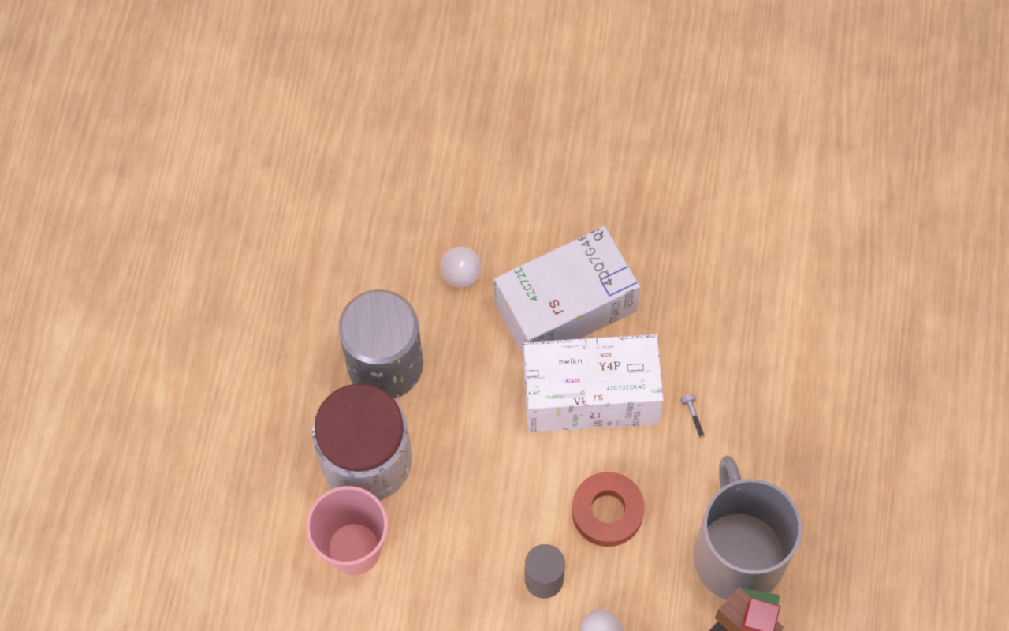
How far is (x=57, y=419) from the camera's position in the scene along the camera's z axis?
75.08 inches

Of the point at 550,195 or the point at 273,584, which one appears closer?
the point at 273,584

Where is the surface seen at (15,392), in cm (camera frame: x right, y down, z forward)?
(-47.5, 7.5, 191.7)

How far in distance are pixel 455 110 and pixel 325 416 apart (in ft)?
1.305

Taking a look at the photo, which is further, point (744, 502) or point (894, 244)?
point (894, 244)

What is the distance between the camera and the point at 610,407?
6.046 ft

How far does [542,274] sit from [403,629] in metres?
0.360

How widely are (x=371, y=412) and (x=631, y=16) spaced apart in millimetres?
546

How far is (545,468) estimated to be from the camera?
1.886 metres

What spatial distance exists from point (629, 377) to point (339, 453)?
0.921 feet

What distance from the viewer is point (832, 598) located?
1839mm

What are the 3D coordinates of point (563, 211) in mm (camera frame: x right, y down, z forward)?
(59, -104, 1983)

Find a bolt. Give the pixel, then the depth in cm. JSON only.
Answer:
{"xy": [689, 402], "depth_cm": 189.9}

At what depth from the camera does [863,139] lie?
79.16 inches

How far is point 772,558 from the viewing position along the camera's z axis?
6.066 feet

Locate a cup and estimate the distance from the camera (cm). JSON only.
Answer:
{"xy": [348, 529], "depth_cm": 186.1}

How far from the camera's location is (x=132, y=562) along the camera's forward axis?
6.086 ft

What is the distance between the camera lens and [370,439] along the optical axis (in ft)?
5.850
